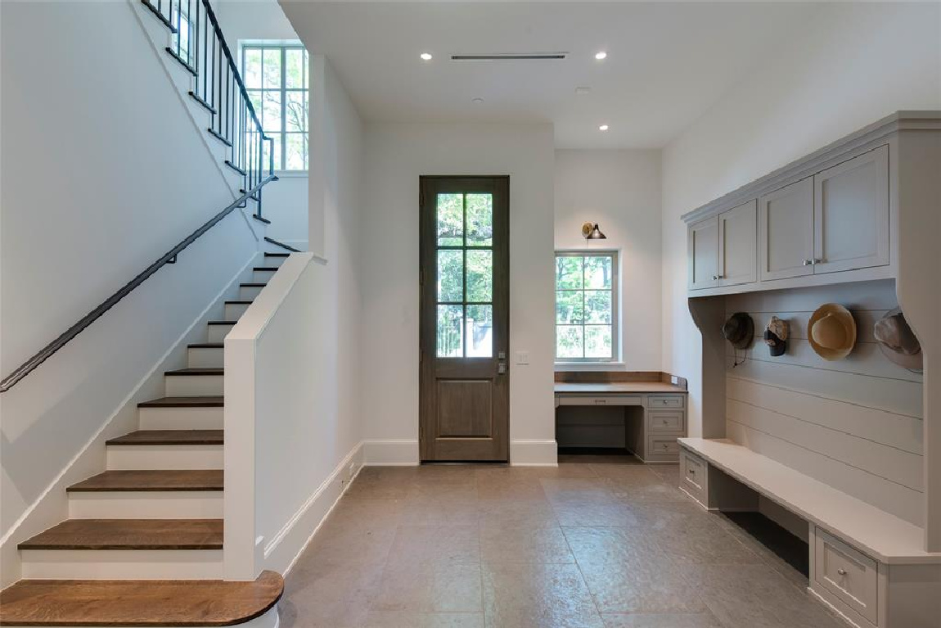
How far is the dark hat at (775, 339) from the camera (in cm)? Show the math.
Edges: (777, 317), (773, 356)
Real size: about 25.9 cm
Size in the image = sqrt((777 - 773)^2 + (356 - 317)^2) = 39 px
Focal length: about 460 px
Distance from the camera = focal length * real size / size in the image = 460 * 25.9 / 39 = 305.5 cm
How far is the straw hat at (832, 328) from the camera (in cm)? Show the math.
Edges: (832, 303), (832, 360)
Real size: about 31.4 cm
Size in the image = 360 - 303 = 57 px
Distance from the camera = focal length * real size / size in the image = 460 * 31.4 / 57 = 253.4 cm
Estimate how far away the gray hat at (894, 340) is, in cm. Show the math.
Edges: (886, 313), (921, 373)
Real size: about 31.5 cm
Size in the image = sqrt((921 - 886)^2 + (373 - 313)^2) = 69 px
Distance from the camera = focal length * real size / size in the image = 460 * 31.5 / 69 = 210.0 cm
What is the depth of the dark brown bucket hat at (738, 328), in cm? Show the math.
Edges: (739, 312), (739, 350)
Real size: about 28.0 cm
Size in the image = 350 - 312 = 38 px
Distance from the camera = focal length * real size / size in the image = 460 * 28.0 / 38 = 338.9 cm
